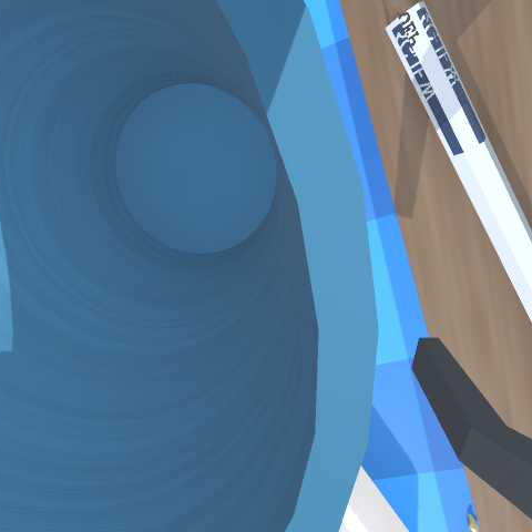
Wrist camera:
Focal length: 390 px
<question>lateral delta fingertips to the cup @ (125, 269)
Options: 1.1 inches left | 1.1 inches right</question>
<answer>1.1 inches left</answer>
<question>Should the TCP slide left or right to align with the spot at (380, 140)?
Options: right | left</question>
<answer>right</answer>
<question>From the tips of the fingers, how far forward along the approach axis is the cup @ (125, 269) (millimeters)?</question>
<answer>14 millimeters</answer>
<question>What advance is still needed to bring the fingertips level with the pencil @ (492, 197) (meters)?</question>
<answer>0.019 meters</answer>
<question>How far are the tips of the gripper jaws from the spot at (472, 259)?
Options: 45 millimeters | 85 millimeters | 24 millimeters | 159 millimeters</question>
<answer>85 millimeters</answer>
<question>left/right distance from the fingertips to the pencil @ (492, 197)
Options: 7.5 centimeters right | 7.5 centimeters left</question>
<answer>7.5 centimeters right</answer>
